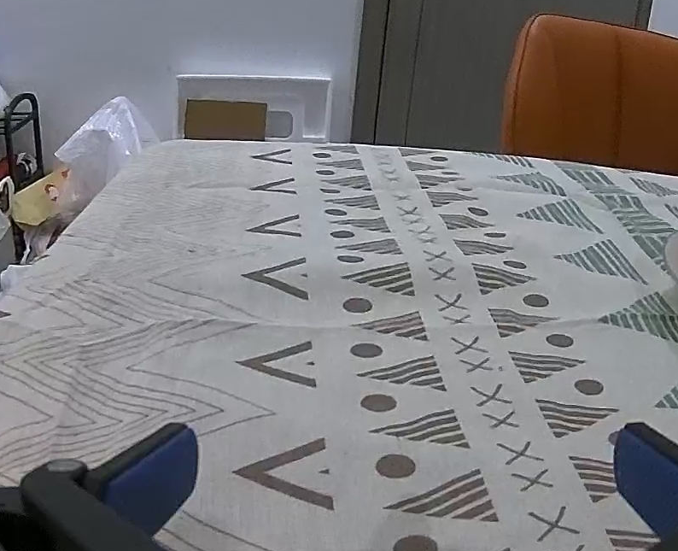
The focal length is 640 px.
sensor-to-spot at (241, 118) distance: 1.85 metres
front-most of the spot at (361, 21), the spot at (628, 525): the spot at (628, 525)
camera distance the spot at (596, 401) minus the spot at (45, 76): -1.46 metres
